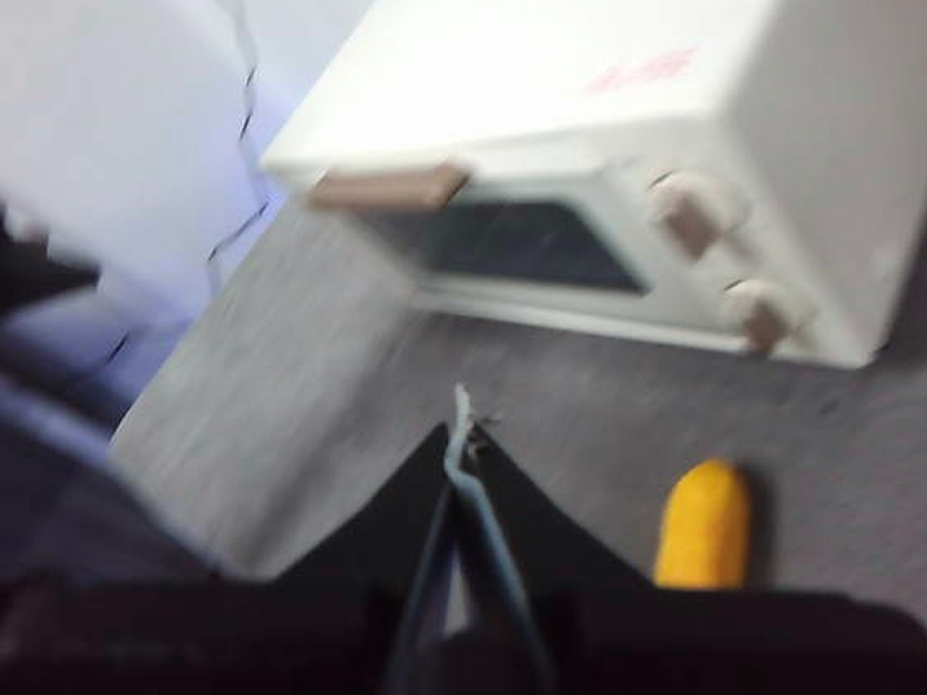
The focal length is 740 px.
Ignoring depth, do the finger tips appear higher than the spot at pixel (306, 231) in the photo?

No.

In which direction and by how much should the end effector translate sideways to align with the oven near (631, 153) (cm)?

About 6.7 cm to the right.

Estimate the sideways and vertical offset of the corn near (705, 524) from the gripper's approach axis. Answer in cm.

To line the gripper up with the corn near (705, 524) in its own frame, it should move 11.5 cm to the right and 15.3 cm down.

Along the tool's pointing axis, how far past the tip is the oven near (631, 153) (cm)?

Approximately 17.6 cm.

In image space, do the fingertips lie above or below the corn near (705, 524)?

In the image, the fingertips are above the corn near (705, 524).

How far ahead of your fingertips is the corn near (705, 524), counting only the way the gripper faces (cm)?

About 17.1 cm.

